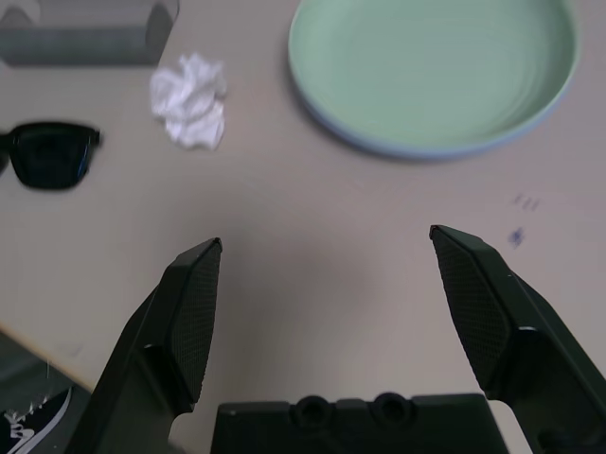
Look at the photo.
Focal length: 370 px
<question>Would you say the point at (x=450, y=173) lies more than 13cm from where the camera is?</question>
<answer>yes</answer>
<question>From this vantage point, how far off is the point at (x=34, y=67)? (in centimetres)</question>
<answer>34cm</answer>
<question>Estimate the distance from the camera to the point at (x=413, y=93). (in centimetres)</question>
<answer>28cm</answer>
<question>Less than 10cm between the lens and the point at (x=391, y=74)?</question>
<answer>no</answer>
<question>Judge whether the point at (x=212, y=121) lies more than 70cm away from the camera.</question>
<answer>no</answer>
